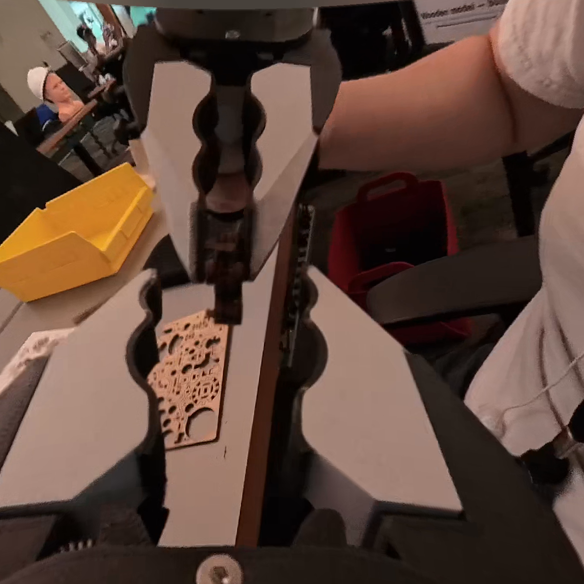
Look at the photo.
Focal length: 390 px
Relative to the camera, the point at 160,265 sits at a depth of 21.3 in.
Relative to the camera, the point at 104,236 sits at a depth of 30.8 in.
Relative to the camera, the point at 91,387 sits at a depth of 3.0 in.
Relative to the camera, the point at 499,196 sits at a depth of 58.0 in.
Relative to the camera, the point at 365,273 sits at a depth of 40.3 in.
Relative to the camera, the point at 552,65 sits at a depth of 11.2 in.
